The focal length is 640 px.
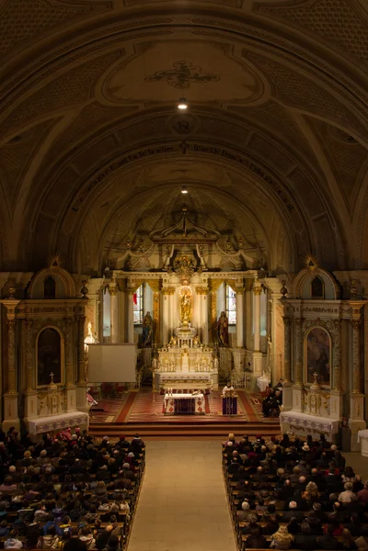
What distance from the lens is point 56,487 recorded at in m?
14.4

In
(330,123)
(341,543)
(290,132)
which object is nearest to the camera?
(341,543)

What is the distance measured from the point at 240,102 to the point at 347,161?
374 cm

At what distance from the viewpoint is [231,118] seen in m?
20.8

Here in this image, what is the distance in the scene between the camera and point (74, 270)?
2298cm

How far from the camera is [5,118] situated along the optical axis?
14195mm

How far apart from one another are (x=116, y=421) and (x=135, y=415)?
1.19 metres

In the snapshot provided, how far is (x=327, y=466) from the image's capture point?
1603 cm

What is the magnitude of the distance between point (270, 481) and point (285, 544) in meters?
4.67

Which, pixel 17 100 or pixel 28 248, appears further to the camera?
pixel 28 248

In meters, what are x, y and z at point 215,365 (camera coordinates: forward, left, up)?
(30.19, -1.50, -4.23)

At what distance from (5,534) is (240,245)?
21646 millimetres

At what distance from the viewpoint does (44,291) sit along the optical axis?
72.5ft

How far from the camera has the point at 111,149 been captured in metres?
22.2

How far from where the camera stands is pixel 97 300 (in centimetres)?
2844

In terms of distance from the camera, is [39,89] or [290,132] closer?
[39,89]

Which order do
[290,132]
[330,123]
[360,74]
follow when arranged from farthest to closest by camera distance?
1. [290,132]
2. [330,123]
3. [360,74]

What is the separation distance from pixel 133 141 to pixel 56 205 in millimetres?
3477

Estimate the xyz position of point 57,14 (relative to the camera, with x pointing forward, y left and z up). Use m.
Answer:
(12.64, 2.50, 5.17)

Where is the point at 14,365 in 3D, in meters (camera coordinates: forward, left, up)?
(21.06, 5.59, -2.95)

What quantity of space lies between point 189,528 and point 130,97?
12.0 meters

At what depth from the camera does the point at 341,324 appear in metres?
21.4

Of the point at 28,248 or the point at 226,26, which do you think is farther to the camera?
the point at 28,248
